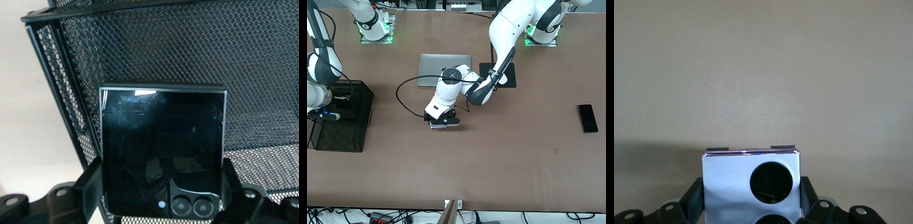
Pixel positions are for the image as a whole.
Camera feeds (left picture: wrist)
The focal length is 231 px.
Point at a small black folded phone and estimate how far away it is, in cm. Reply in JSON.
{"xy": [163, 150], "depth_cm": 13.6}
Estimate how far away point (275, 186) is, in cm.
23.6
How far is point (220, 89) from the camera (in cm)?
13.1
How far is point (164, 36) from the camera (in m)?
0.27
